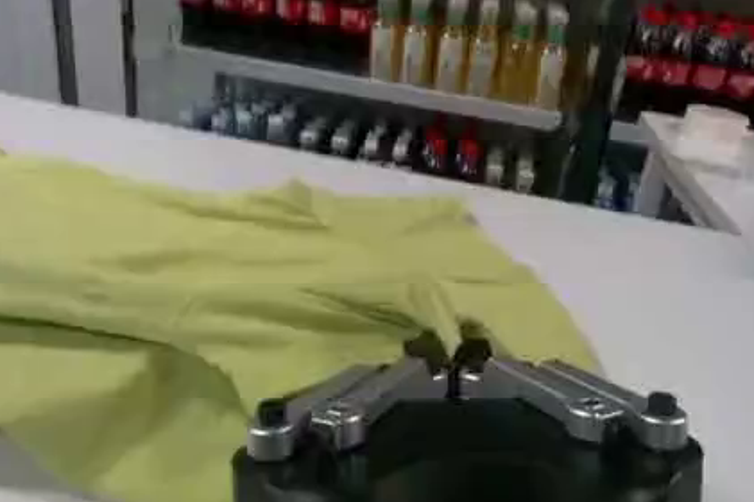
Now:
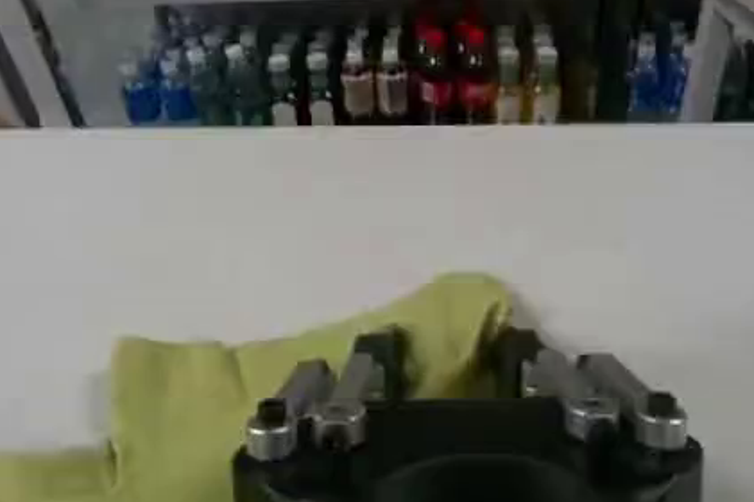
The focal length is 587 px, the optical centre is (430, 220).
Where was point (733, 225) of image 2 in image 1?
[582, 247]
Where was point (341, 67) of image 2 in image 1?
[358, 151]
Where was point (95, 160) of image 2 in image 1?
[212, 144]
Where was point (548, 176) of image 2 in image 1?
[485, 206]
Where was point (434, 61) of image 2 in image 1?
[434, 163]
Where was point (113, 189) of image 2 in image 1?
[224, 160]
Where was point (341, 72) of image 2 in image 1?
[357, 155]
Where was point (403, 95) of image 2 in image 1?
hidden
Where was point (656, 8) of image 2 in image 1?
[620, 160]
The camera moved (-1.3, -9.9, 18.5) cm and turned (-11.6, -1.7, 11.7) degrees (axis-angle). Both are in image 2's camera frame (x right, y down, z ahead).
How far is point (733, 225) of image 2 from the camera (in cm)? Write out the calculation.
In image 1: (582, 247)
Lens distortion: small
Corrected for the turn = (582, 247) rotated by (11.6, 1.7, -11.7) degrees = (593, 94)
Shift in x = 593 - 733 = -140 px
Pixels from centre = 593 - 430 = 163 px
Depth = (focal length * move right - pixels from centre * move ahead) / shift = (587 * (-1.3) - 163 * 18.5) / (-140) = (-763.1 - 3015.5) / (-140) = -3778.6 / (-140) = 27.0 cm
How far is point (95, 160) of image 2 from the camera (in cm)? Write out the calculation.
In image 1: (212, 144)
Lens distortion: small
Corrected for the turn = (212, 144) rotated by (11.6, 1.7, -11.7) degrees = (200, 67)
Shift in x = 200 - 95 = 105 px
Pixels from centre = 200 - 430 = -230 px
Depth = (focal length * move right - pixels from centre * move ahead) / shift = (587 * (-1.3) - (-230) * 18.5) / 105 = (-763.1 - (-4255)) / 105 = 3491.9 / 105 = 33.3 cm
